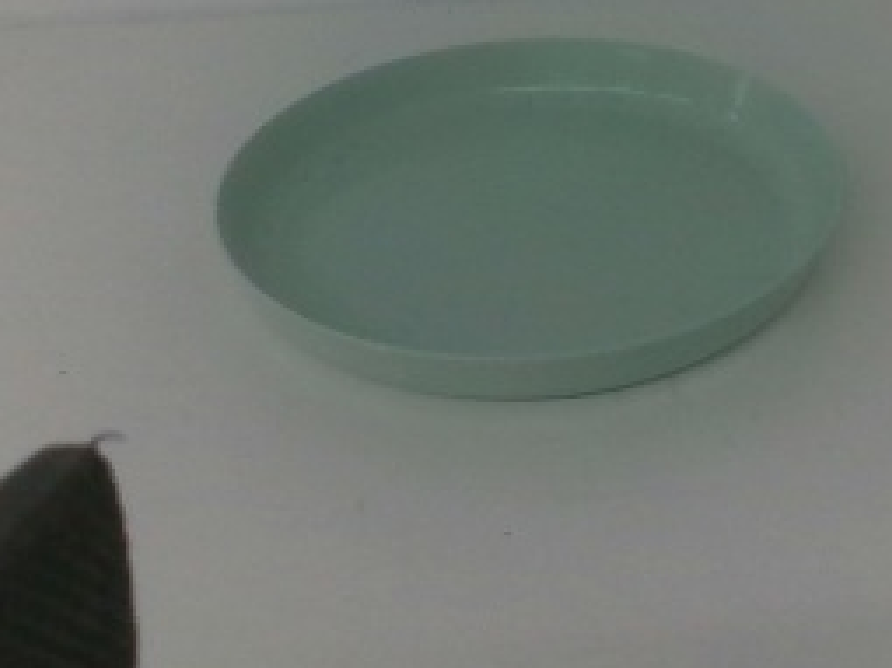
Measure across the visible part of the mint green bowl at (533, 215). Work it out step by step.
Real span: about 17.9 cm
Edge pixels: (218, 220), (837, 220)
Apparent span = 837 - 218 = 619 px
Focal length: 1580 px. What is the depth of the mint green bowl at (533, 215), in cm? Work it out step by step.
Distance = focal length * real span / apparent span = 1580 * 17.9 / 619 = 45.7 cm
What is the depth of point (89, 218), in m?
0.497
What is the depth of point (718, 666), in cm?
32.8
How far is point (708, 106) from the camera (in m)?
0.523
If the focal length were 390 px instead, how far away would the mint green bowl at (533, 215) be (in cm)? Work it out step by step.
Distance = focal length * real span / apparent span = 390 * 17.9 / 619 = 11.3 cm
